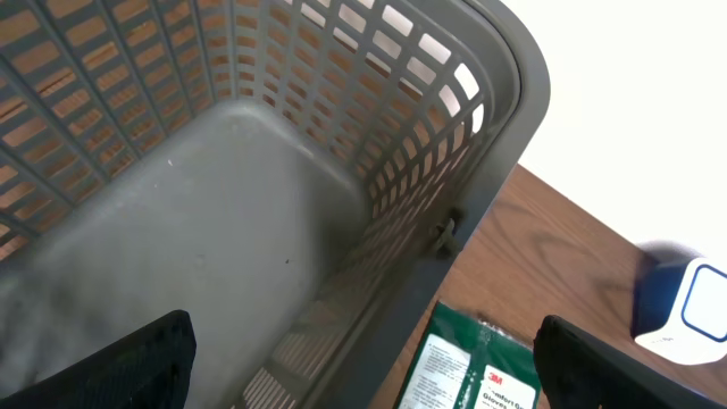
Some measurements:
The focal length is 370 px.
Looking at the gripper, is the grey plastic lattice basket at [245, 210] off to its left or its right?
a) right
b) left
b

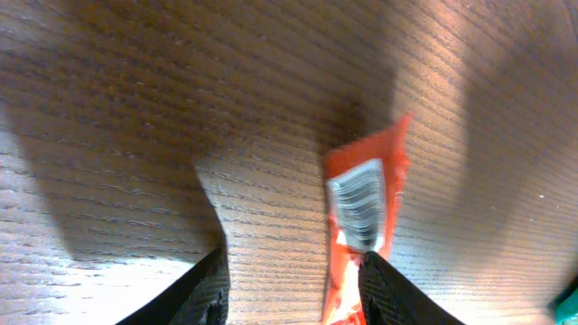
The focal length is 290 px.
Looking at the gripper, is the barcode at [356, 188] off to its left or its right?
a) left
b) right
b

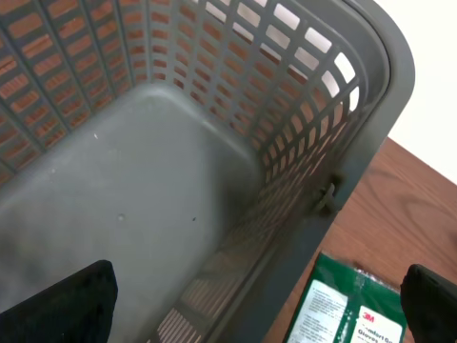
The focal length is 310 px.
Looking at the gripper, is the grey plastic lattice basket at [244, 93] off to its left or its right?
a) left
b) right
a

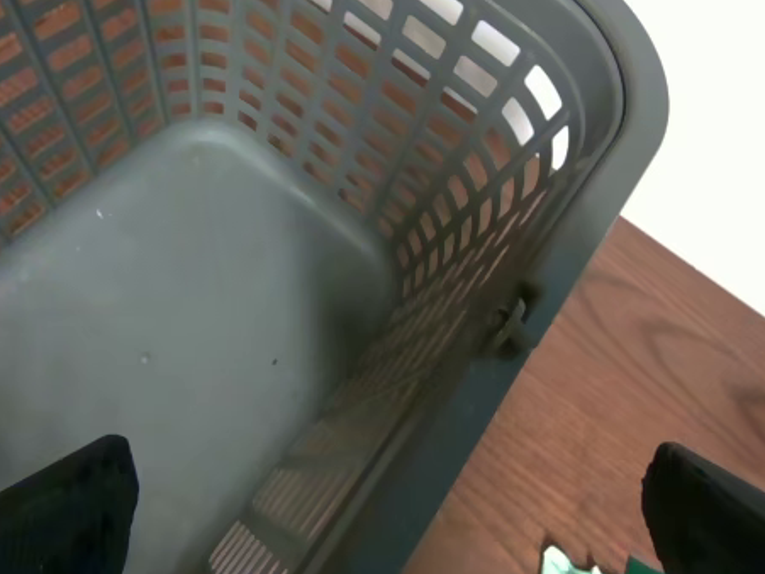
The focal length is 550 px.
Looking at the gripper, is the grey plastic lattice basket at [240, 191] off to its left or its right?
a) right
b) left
b

